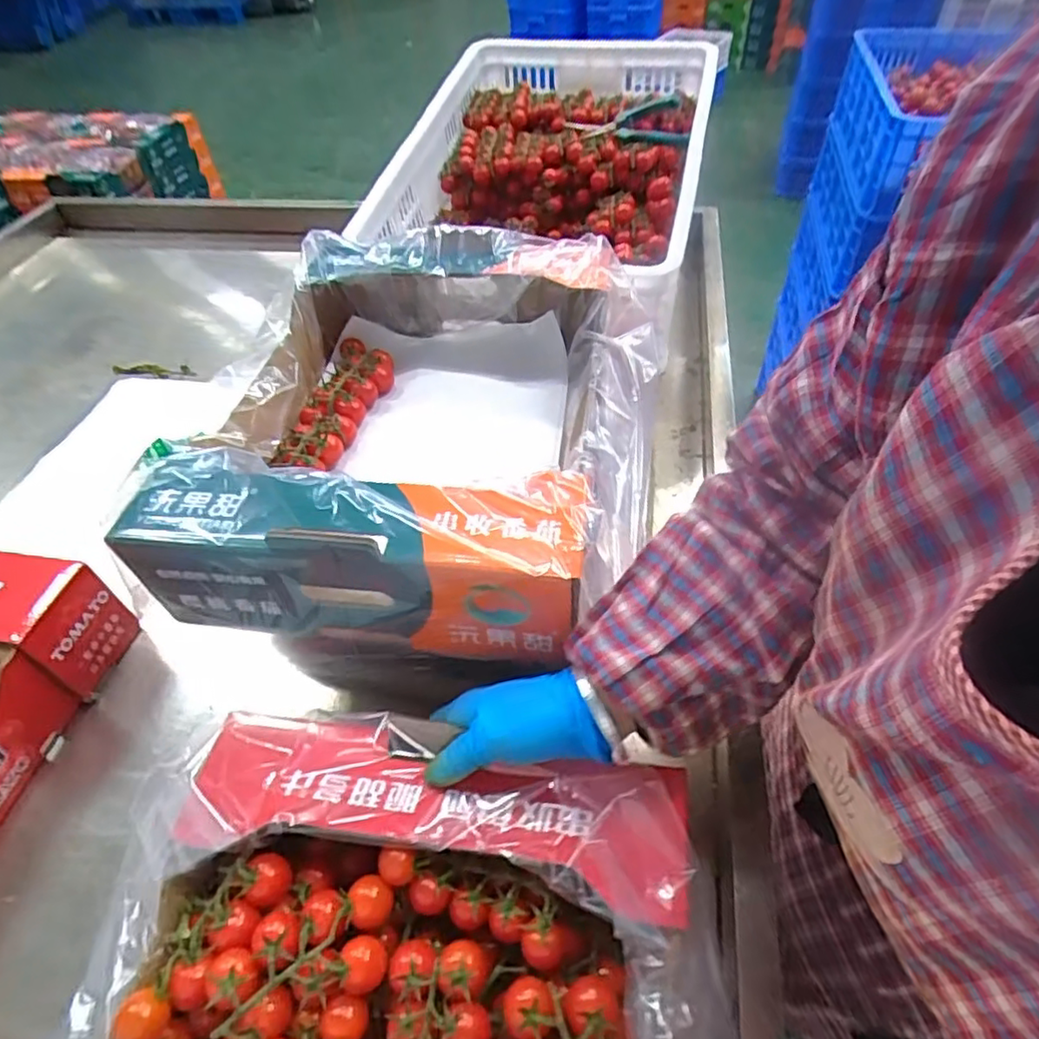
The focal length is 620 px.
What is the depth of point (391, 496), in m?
0.447
